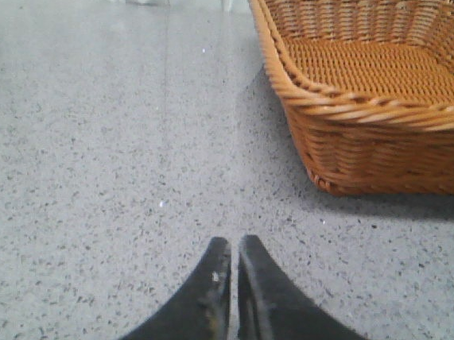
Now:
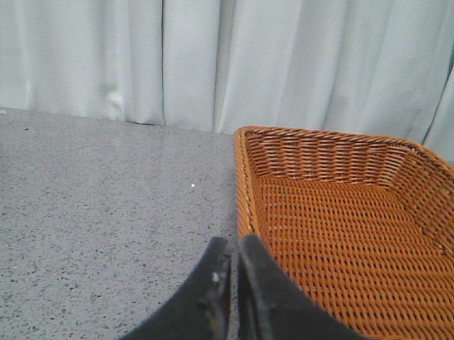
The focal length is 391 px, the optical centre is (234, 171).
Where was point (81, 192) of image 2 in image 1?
[84, 55]
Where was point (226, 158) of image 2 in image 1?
[238, 31]
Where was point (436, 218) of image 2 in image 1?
out of view
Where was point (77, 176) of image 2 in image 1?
[78, 43]
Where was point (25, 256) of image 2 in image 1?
[28, 100]
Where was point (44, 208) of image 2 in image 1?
[46, 66]
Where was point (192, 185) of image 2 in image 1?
[203, 51]
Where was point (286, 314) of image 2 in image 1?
on the gripper
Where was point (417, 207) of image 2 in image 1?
[451, 57]
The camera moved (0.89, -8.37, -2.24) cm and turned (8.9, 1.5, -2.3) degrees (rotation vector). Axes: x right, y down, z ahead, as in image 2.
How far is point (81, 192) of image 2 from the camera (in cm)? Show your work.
In image 1: (84, 55)
Lens distortion: small
Without the rotation = (84, 55) rotated by (-8.9, -1.5, 2.3) degrees = (81, 112)
Shift in y = 112 − 192 = -80 px
Pixels from centre = 112 − 171 = -59 px
Depth = (focal length × move down − pixels from centre × move ahead) / shift = (391 × (-8.37) − (-59) × (-2.24)) / (-80) = (-3272.67 − 132.16) / (-80) = -3404.83 / (-80) = 42.6 cm
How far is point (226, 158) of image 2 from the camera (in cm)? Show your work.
In image 1: (238, 31)
Lens distortion: small
Without the rotation = (238, 31) rotated by (-8.9, -1.5, 2.3) degrees = (232, 96)
Shift in y = 96 − 158 = -62 px
Pixels from centre = 96 − 171 = -75 px
Depth = (focal length × move down − pixels from centre × move ahead) / shift = (391 × (-8.37) − (-75) × (-2.24)) / (-62) = (-3272.67 − 168) / (-62) = -3440.67 / (-62) = 55.5 cm
